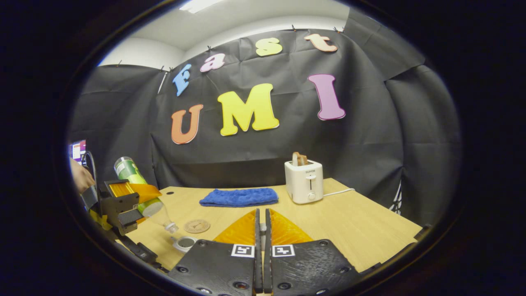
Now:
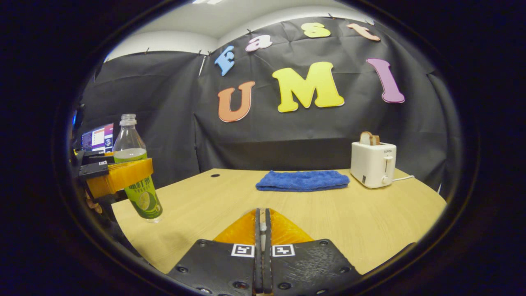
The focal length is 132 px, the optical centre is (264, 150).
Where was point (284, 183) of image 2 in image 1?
[221, 200]
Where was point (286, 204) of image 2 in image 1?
[221, 217]
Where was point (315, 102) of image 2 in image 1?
[252, 126]
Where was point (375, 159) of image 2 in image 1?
[298, 179]
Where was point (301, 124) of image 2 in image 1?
[239, 146]
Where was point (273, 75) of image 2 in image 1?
[218, 98]
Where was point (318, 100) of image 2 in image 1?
[255, 124]
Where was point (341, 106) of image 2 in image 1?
[276, 128]
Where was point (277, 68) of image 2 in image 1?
[223, 91]
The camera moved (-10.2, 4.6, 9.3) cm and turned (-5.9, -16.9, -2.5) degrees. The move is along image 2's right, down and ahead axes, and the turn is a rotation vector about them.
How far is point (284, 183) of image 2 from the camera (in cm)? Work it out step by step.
In image 1: (221, 200)
Lens distortion: too large to triangulate
Depth ≈ 45.6 cm
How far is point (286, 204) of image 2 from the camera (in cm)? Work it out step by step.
In image 1: (221, 217)
Lens distortion: too large to triangulate
Depth ≈ 34.1 cm
